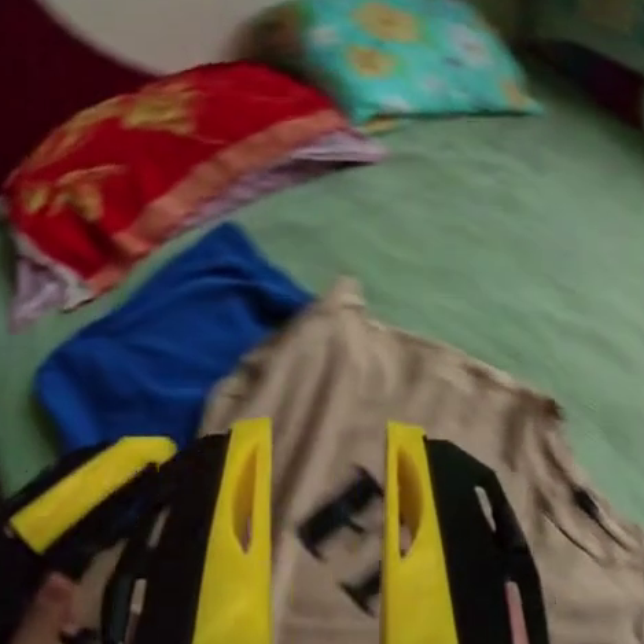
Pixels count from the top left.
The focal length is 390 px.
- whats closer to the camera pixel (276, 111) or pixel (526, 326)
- It's pixel (526, 326).
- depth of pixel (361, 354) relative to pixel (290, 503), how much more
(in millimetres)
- 91 mm behind.
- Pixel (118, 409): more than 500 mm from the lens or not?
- no
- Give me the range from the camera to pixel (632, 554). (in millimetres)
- 267 mm, roughly.
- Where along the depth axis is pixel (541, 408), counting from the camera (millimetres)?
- The depth is 369 mm.
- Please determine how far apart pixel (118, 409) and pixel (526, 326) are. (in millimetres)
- That's roughly 477 mm.
